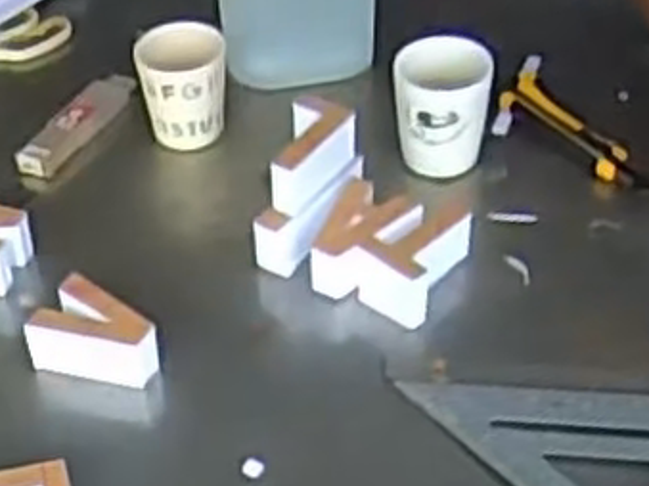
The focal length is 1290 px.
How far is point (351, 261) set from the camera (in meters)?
0.917

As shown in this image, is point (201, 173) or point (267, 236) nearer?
point (267, 236)

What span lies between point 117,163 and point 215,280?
0.167 meters

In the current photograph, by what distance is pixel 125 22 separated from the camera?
1.268 metres

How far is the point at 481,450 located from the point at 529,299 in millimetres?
149

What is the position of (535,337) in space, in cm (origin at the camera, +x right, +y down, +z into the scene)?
(14.4, 6.6, 91.6)

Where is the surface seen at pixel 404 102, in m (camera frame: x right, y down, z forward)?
(0.061, -0.108, 1.007)

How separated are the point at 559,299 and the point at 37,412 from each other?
0.378 meters

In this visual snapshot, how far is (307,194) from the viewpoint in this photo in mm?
951

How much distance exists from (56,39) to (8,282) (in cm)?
34.3

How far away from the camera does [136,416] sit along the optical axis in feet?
2.870

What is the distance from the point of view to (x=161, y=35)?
41.59 inches

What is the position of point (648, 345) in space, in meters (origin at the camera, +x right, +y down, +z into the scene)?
(0.216, 0.069, 0.902)

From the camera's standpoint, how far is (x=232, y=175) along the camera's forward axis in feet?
3.519

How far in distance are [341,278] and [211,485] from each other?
19.8 centimetres

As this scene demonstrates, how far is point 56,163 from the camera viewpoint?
3.485ft

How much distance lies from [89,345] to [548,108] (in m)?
0.429

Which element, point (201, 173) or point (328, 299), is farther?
point (201, 173)

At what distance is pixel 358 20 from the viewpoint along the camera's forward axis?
1120 millimetres

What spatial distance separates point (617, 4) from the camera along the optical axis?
111.7 centimetres
